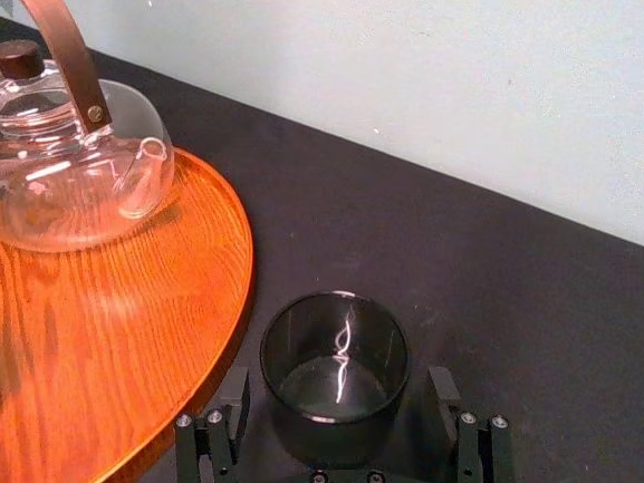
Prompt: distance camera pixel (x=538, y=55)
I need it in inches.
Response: 11.3 in

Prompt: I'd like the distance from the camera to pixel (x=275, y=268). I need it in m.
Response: 0.299 m

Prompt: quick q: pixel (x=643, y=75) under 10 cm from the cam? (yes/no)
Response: no

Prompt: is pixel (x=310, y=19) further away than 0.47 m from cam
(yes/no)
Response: no

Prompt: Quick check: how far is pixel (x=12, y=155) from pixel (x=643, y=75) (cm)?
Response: 38.0 cm

